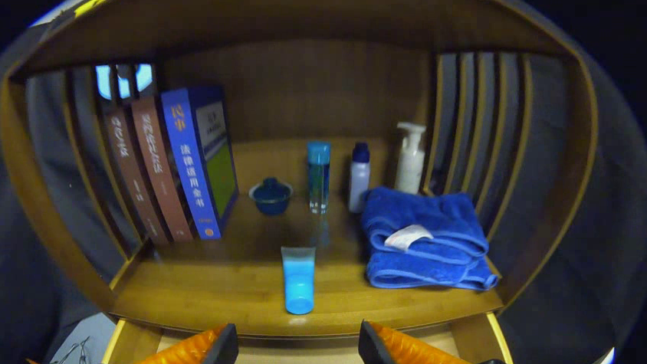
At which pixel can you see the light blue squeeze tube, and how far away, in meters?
(298, 279), 0.271 meters

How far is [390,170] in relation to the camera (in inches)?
20.73

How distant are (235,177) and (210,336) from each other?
17.64 inches

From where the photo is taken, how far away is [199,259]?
0.331 metres

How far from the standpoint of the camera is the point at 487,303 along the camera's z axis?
9.22 inches

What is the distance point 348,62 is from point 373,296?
0.453 metres

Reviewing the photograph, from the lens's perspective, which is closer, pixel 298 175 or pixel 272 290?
pixel 272 290

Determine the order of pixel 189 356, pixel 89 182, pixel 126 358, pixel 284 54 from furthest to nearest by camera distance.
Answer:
1. pixel 284 54
2. pixel 89 182
3. pixel 126 358
4. pixel 189 356

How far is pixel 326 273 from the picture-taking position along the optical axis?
0.309m

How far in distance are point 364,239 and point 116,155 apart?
423 mm

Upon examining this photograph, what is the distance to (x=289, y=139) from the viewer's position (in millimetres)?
496

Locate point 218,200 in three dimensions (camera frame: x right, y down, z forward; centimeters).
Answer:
(-17.8, 3.1, 40.0)

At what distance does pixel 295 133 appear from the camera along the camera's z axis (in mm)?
492

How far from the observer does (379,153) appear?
511 mm

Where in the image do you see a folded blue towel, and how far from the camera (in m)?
(425,246), 0.270 m

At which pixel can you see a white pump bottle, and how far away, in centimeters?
[411, 159], 39.5 centimeters

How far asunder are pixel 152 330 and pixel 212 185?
0.282 metres

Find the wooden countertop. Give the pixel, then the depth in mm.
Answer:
(201, 287), 275 mm

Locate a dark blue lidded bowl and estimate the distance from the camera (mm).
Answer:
(270, 195), 444 mm

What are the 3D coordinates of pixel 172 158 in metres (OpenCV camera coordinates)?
(-0.225, -0.052, 0.334)

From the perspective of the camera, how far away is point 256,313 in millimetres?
241

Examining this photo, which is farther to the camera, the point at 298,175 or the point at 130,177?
the point at 298,175
